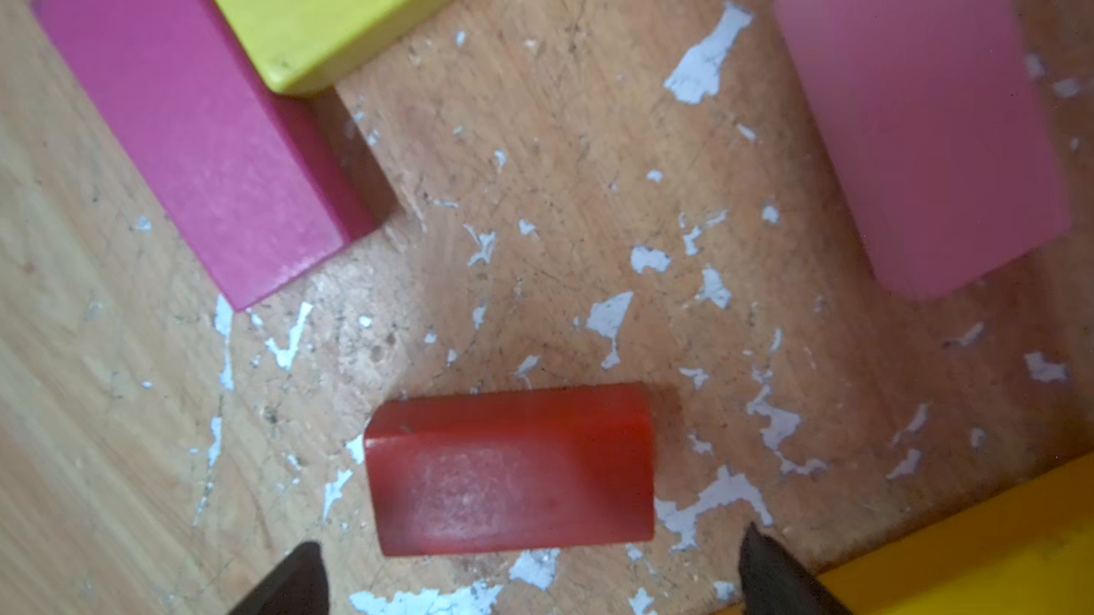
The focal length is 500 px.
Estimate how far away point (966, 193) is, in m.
0.090
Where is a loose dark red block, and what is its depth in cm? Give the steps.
Position in the image: (508, 469)
Opposite edges: (369, 481), (655, 461)
Size in the image = √((655 − 369)² + (481 − 461)²) = 287 px
True size ≈ 6.0 cm
Depth = focal length × true size ÷ size in the image = 500 × 6.0 ÷ 287 = 10.5 cm
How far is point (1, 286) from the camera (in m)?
0.113
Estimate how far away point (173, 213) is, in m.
0.093
